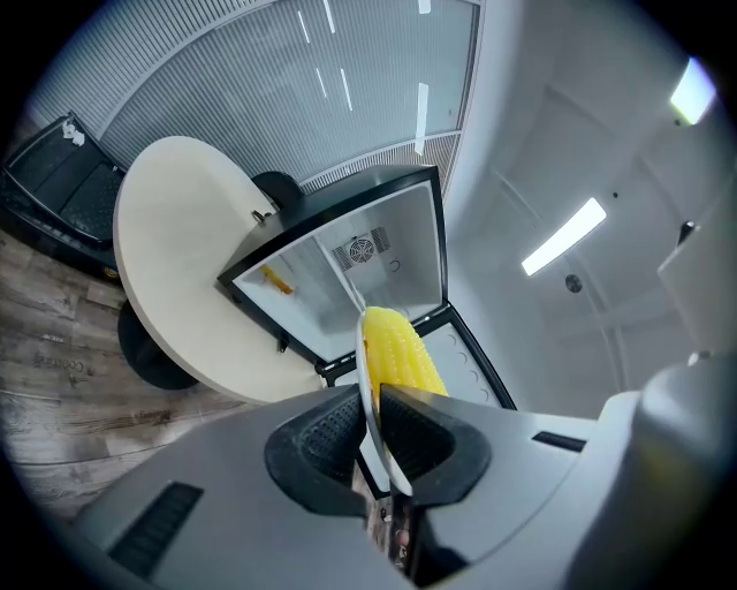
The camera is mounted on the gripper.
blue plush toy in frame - false
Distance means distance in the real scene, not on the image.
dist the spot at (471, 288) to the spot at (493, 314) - 54.6 cm
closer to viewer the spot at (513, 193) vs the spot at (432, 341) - the spot at (432, 341)
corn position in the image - (397, 350)
